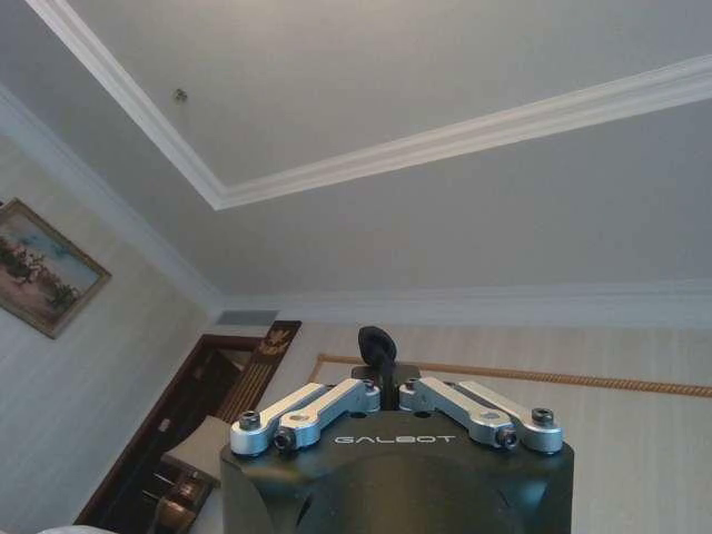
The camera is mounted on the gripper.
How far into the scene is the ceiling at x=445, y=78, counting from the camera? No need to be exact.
around 186 centimeters
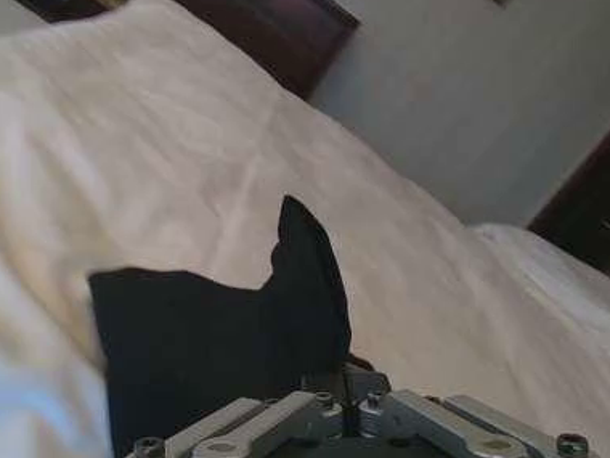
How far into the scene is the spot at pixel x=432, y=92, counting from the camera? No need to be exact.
around 349 centimeters
